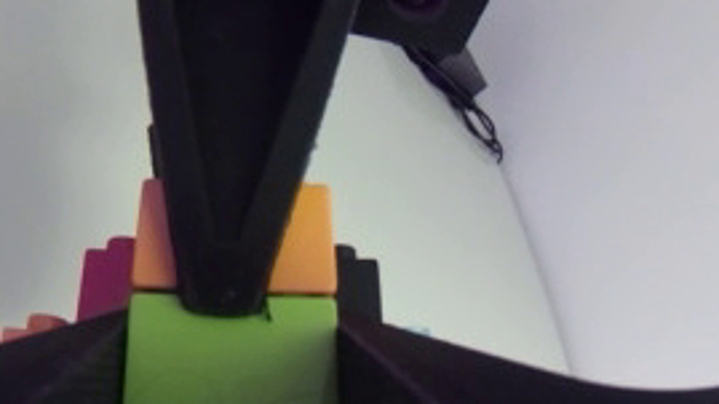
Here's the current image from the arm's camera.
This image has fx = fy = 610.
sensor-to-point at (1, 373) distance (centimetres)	5.6
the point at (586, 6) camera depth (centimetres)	98.1
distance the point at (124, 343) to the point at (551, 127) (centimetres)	94.3
